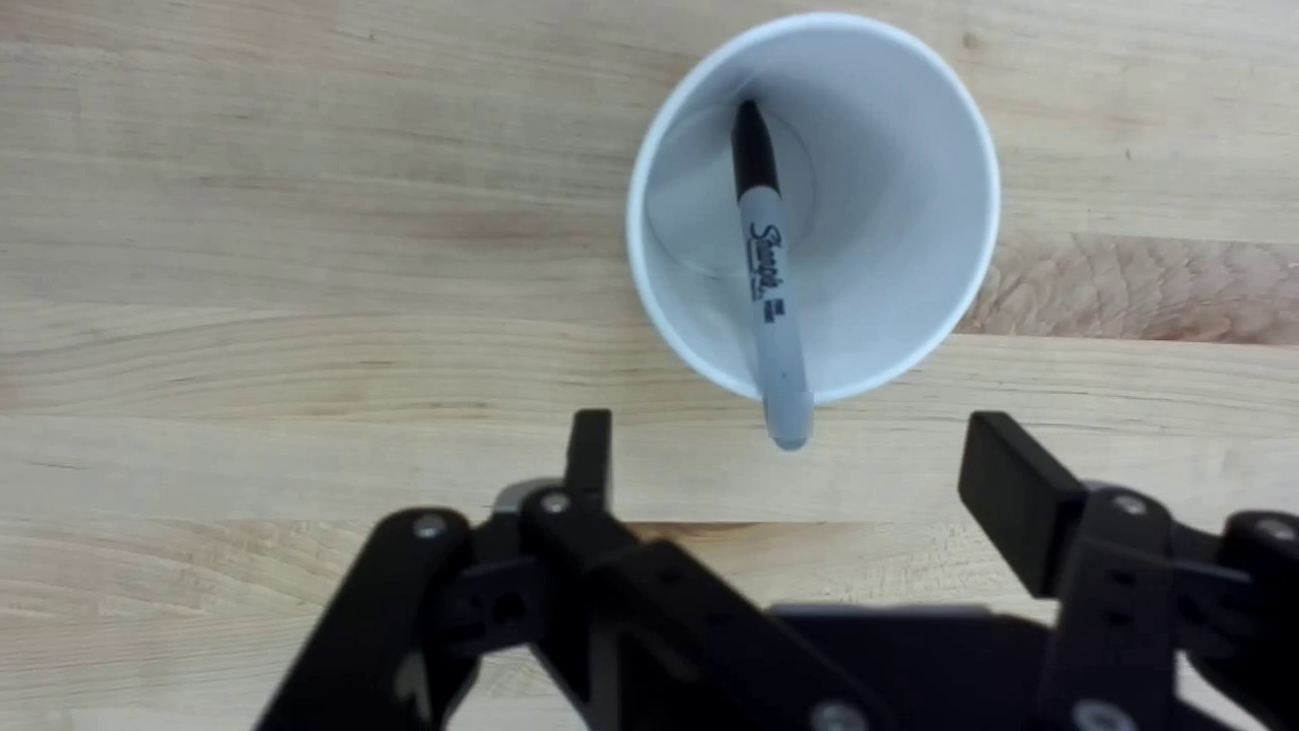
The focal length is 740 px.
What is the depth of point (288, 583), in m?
0.30
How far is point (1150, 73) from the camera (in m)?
0.28
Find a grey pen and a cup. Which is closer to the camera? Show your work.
Grey pen: pixel (782, 377), depth ≈ 17.4 cm
Cup: pixel (881, 140), depth ≈ 20.9 cm
Comparison: 17.4 < 20.9
Answer: grey pen
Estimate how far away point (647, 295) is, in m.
0.17
